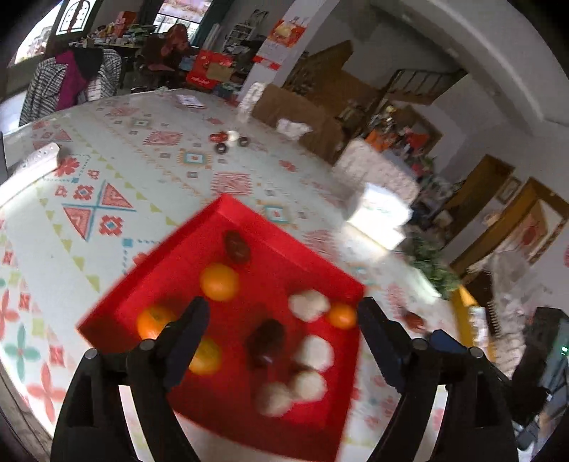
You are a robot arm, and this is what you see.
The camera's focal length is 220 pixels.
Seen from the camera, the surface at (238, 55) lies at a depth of 1.969 m.
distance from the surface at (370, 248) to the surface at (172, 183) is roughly 0.400 m
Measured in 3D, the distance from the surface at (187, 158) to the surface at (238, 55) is 2.721 m.
